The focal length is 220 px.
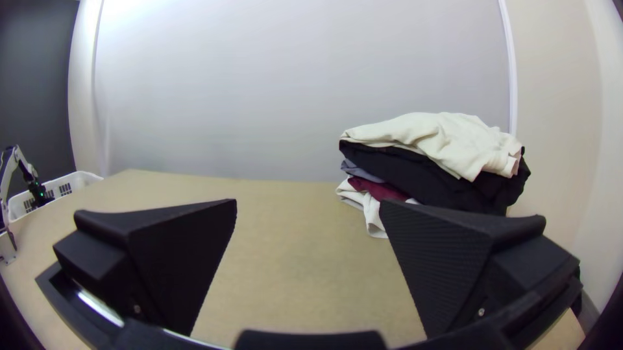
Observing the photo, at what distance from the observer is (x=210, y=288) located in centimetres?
21.4

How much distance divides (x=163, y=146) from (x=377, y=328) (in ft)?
2.97

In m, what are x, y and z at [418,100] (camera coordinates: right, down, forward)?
(0.305, -0.139, 0.576)

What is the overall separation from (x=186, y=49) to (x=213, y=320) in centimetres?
79.1

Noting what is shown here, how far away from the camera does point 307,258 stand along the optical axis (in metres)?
0.28

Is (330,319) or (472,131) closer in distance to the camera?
(330,319)

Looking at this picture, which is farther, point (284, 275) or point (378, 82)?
point (378, 82)

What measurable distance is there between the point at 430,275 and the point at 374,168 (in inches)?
12.53

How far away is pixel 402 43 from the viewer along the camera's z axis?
1.781 ft

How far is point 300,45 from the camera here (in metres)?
0.59

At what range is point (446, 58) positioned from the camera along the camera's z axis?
1.737ft

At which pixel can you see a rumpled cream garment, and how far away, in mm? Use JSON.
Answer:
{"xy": [435, 133], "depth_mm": 272}

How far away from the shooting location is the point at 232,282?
231 mm

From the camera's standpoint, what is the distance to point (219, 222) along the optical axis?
0.08m

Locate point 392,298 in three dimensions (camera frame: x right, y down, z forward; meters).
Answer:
(0.090, 0.168, 0.196)

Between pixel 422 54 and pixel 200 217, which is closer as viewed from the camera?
pixel 200 217

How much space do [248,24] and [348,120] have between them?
42.8 centimetres

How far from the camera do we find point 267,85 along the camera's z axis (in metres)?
0.64
